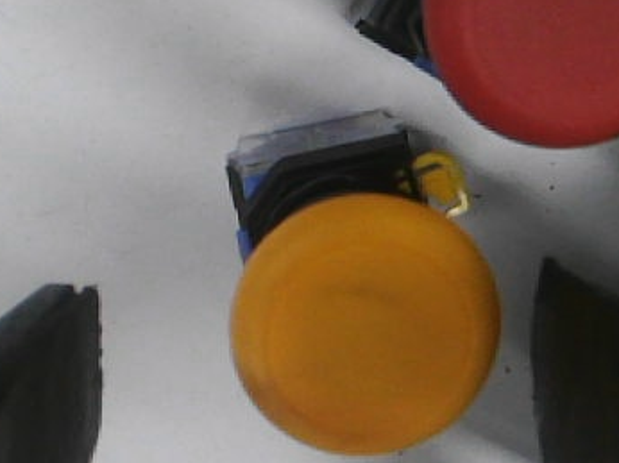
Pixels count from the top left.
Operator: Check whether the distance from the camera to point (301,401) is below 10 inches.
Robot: Yes
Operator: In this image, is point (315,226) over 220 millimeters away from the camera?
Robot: No
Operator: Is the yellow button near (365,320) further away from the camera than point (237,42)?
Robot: No
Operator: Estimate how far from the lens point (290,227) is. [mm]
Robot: ~123 millimeters
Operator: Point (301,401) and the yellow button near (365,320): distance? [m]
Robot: ~0.015 meters
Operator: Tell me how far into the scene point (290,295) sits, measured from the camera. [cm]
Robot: ~12.1 centimeters
